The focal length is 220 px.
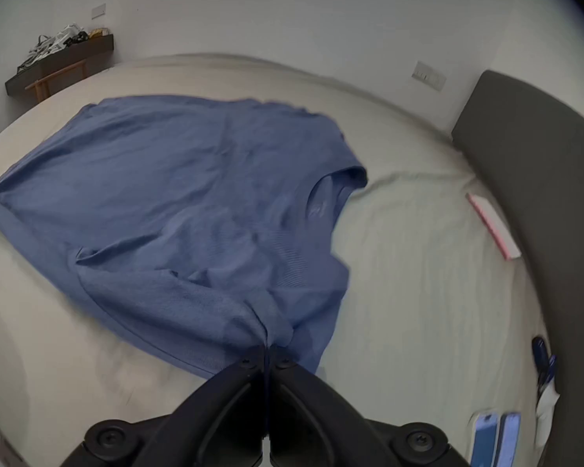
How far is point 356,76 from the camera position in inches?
38.02

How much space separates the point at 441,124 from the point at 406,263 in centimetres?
121.4

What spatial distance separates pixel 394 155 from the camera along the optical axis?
485 millimetres

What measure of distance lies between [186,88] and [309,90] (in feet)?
1.366

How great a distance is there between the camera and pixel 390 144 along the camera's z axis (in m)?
0.528

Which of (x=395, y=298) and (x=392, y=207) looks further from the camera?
(x=392, y=207)

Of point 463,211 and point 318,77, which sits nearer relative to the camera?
point 463,211

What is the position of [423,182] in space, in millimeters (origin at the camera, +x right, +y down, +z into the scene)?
(294, -119, 440)

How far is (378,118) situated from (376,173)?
42.9 centimetres

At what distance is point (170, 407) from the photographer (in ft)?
0.374

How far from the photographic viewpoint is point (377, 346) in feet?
0.616

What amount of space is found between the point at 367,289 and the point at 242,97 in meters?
0.549

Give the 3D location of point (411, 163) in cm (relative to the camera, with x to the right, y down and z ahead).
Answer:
(29.7, -17.8, 48.9)

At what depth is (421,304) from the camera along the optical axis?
0.762ft

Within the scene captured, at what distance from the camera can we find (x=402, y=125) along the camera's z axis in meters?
0.728

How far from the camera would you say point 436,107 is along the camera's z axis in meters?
0.943

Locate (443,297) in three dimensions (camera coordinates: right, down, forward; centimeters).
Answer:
(20.6, 7.9, 24.8)

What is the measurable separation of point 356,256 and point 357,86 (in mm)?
1142

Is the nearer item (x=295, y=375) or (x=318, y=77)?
(x=295, y=375)

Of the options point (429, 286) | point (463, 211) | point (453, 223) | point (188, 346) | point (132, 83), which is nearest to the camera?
point (188, 346)

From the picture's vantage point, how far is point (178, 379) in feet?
0.425

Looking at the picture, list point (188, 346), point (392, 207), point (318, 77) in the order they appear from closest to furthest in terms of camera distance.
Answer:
point (188, 346) → point (392, 207) → point (318, 77)

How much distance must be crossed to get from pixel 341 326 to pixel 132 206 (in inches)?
9.50
